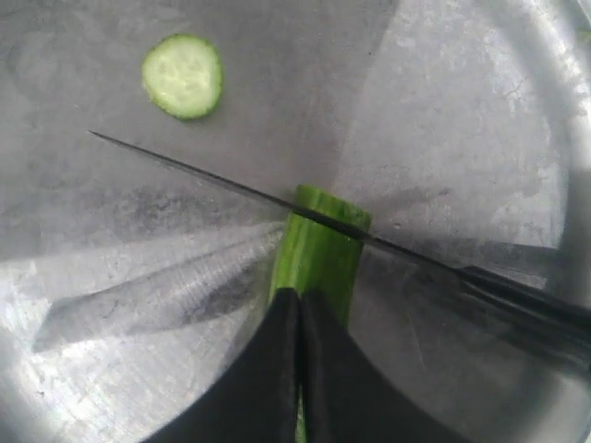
[request] what depth is the spot at pixel (561, 416) at
[reply] 17.5 cm
[request] If you measured straight from the vegetable at (318, 258) to the spot at pixel (221, 269) with a ruler, what would you get?
[reply] 3.2 cm
[request] Report the depth value at the vegetable at (318, 258).
[reply] 13.4 cm
[request] I need the actual distance from the spot at pixel (22, 68) to the spot at pixel (561, 416), not the on-screen one.
[reply] 22.1 cm
